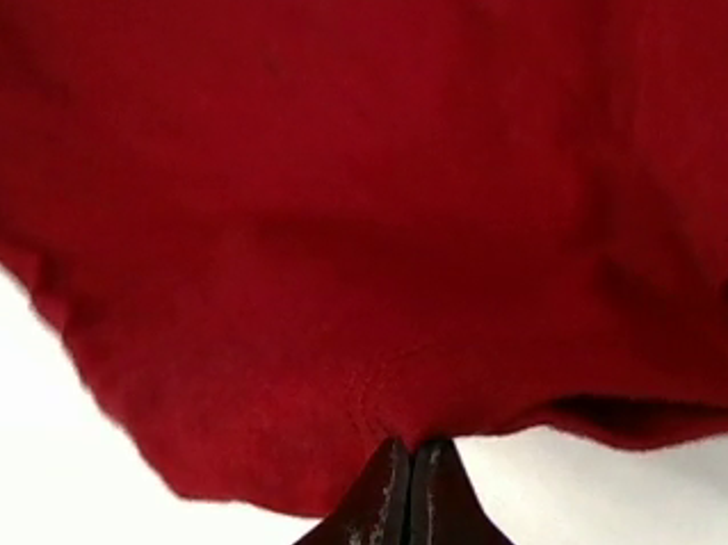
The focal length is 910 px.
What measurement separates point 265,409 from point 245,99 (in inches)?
4.11

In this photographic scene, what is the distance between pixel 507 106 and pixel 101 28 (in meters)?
0.160

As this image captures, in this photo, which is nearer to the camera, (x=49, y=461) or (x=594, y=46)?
(x=594, y=46)

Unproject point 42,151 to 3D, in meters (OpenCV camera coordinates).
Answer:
(-0.113, -0.042, 0.335)

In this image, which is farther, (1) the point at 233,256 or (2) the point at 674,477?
(1) the point at 233,256

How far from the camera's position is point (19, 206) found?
332 millimetres

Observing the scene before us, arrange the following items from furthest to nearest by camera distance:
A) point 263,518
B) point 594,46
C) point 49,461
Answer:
point 49,461 → point 263,518 → point 594,46

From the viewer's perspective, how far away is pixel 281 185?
292 millimetres

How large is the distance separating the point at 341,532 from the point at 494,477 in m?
0.185

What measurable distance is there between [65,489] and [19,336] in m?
0.070

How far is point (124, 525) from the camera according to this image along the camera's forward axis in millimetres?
387

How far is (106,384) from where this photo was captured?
304 millimetres

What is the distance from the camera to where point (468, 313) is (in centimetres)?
23.4

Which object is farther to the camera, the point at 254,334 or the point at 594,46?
the point at 254,334

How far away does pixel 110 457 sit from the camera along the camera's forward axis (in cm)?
38.6

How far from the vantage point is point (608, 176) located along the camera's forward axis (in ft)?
0.764

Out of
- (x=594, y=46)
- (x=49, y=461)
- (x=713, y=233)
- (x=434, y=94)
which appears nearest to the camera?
(x=713, y=233)

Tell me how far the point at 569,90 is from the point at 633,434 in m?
0.093

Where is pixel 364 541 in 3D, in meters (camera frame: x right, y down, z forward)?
(0.000, 0.029, 0.096)

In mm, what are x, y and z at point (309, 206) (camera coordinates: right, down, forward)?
(-16, -20, 286)

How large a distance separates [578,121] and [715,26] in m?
0.047

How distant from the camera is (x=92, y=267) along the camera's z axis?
1.050ft

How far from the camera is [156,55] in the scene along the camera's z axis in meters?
0.319
